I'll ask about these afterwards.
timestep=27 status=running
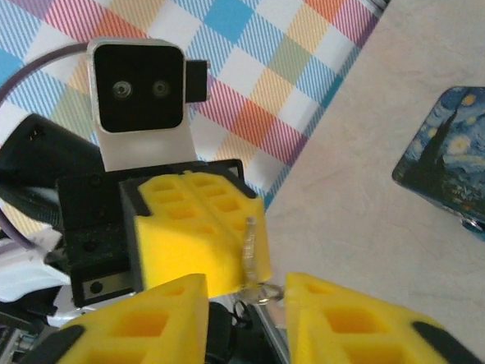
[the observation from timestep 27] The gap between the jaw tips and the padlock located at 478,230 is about 13 inches.
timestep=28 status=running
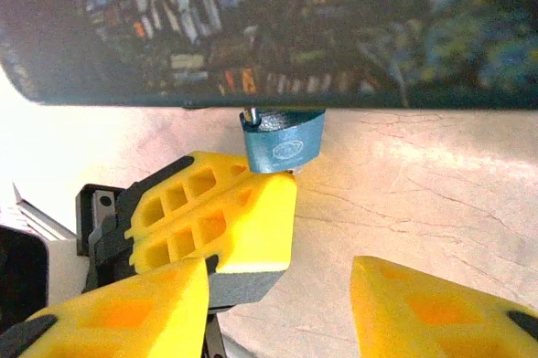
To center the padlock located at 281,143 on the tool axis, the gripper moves 0 inches right and 1 inch up.
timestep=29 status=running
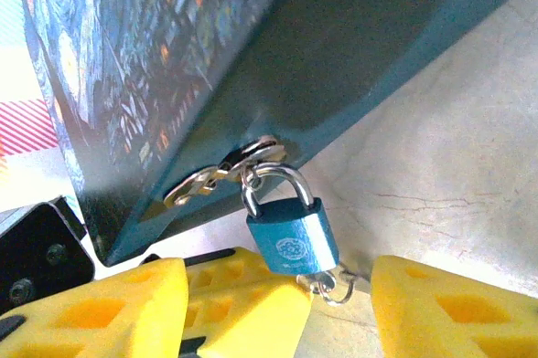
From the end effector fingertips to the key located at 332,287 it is 2 inches.
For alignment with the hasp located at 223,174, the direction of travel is left.
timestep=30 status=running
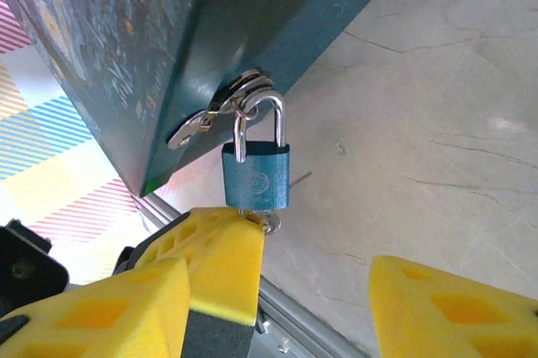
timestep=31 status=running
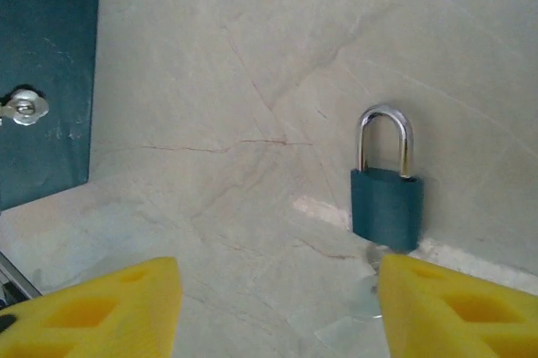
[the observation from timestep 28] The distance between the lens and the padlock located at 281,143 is 4 inches.
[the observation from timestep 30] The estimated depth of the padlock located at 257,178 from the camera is 5 inches.
